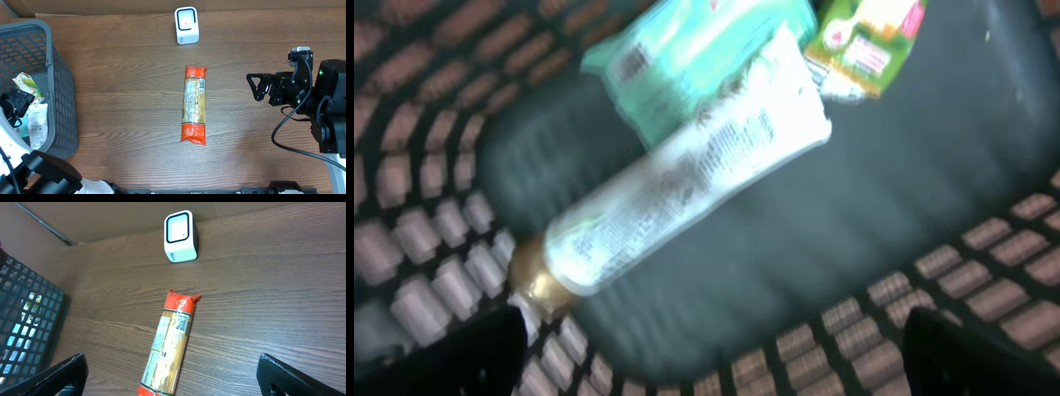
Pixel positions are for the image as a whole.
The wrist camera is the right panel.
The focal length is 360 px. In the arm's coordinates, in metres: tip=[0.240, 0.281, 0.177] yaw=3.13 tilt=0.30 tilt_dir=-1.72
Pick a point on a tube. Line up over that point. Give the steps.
Tube: pixel (674, 187)
Spot straight below the gripper: (697, 219)
Gap right in the image: about -0.014 m
Gap up in the image: about 0.022 m
Image right, in the arm's axes = (cos(yaw), sin(yaw)) = (cos(3.13), sin(3.13)) = (-1.000, 0.012)
Image up, in the arm's axes = (-sin(yaw), cos(yaw)) = (-0.012, -1.000)
Move = gap right * image right + gap up * image up = -0.014 * (-1.000, 0.012) + 0.022 * (-0.012, -1.000) = (0.014, -0.022) m
Goal = tip + move = (0.240, 0.281) + (0.014, -0.022) = (0.254, 0.259) m
Length of the move = sqrt(0.014^2 + (-0.022)^2) = 0.026 m
Lined up already (within 0.02 m)? 0.026 >= 0.02, so no
